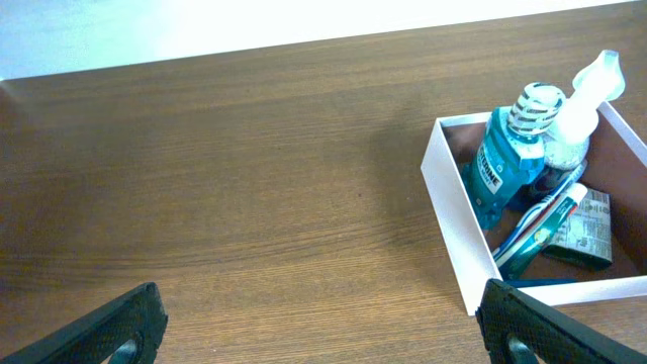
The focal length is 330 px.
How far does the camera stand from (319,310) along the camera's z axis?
343 millimetres

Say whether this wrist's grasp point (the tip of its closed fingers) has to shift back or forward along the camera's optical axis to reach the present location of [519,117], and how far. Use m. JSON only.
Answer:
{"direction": "forward", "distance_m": 0.173}

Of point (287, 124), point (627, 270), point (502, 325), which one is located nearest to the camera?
point (502, 325)

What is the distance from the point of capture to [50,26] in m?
0.535

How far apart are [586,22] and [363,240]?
1.978 feet

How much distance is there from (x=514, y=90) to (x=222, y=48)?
0.503 m

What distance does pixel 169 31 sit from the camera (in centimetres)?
56.5

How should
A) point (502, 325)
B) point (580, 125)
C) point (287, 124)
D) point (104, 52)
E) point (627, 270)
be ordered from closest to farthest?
1. point (502, 325)
2. point (580, 125)
3. point (627, 270)
4. point (287, 124)
5. point (104, 52)

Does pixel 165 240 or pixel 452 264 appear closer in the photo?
pixel 452 264

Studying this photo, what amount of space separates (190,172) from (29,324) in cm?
23.7

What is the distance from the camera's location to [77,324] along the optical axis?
2.72 inches

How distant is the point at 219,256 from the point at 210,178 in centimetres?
11.6

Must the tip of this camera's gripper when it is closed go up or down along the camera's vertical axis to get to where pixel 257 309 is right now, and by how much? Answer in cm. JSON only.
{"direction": "down", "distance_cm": 10.1}

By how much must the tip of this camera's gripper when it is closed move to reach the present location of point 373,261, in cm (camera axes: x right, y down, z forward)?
(5.6, 5.5, 27.5)

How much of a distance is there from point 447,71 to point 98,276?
0.574m

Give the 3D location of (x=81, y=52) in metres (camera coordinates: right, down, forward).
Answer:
(-0.431, -0.232, 0.576)

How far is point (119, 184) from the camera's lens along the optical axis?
1.477 feet

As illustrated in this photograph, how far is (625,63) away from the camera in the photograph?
1.734 feet

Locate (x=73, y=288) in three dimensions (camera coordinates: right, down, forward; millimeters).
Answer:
(-287, 121, 371)

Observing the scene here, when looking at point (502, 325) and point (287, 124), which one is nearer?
point (502, 325)

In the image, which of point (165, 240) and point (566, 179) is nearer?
point (566, 179)

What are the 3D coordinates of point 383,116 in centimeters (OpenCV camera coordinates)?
(8.9, -9.9, 49.3)

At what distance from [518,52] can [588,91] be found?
33.1 centimetres

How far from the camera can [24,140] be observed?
510mm

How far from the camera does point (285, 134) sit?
1.585ft

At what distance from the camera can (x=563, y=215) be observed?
343mm

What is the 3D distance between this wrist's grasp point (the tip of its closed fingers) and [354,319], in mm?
266
